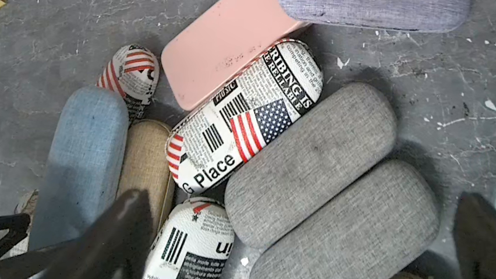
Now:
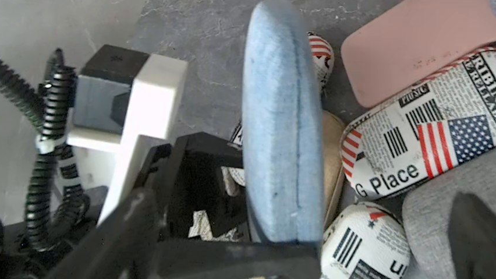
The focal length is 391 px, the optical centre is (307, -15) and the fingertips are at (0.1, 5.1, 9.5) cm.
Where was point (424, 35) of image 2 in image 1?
[232, 35]
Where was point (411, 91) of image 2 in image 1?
[223, 88]
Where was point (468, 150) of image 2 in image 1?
[272, 131]
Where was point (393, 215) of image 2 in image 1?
[217, 203]
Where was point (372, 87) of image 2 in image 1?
[191, 90]
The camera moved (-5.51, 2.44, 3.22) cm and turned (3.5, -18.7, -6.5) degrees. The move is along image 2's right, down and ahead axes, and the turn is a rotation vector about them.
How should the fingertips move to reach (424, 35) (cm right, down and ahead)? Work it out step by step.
Same point in image 1: (232, 35)
Lens distortion: small
With the camera's turn undone = (232, 35) rotated by (-3.5, 18.7, 6.5) degrees = (354, 57)
Parallax in x = 354 - 424 = -70 px
Pixels from centre = 354 - 307 = 47 px
Depth = (focal length · move right - pixels from centre · move ahead) / parallax = (391 · (-5.51) - 47 · 3.22) / (-70) = (-2154.41 - 151.34) / (-70) = -2305.75 / (-70) = 32.9 cm
Right of the camera ≈ 9.9 cm
Down from the camera ≈ 3.9 cm
Offset = (right, down, depth) - fingertips = (9.9, 3.9, 32.9) - (0.1, 5.1, 9.5) = (9.8, -1.2, 23.4) cm
Would the fingertips close on that exact spot? no
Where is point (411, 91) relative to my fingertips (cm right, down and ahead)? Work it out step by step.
Same point in image 1: (223, 88)
Lens distortion: small
With the camera's turn undone = (223, 88) rotated by (-3.5, 18.7, 6.5) degrees = (339, 109)
Parallax in x = 339 - 411 = -72 px
Pixels from centre = 339 - 307 = 32 px
Depth = (focal length · move right - pixels from centre · move ahead) / parallax = (391 · (-5.51) - 32 · 3.22) / (-72) = (-2154.41 - 103.04) / (-72) = -2257.45 / (-72) = 31.4 cm
Right of the camera ≈ 8.5 cm
Down from the camera ≈ 8.0 cm
Offset = (right, down, depth) - fingertips = (8.5, 8.0, 31.4) - (0.1, 5.1, 9.5) = (8.4, 2.9, 21.9) cm
Would the fingertips close on that exact spot? no
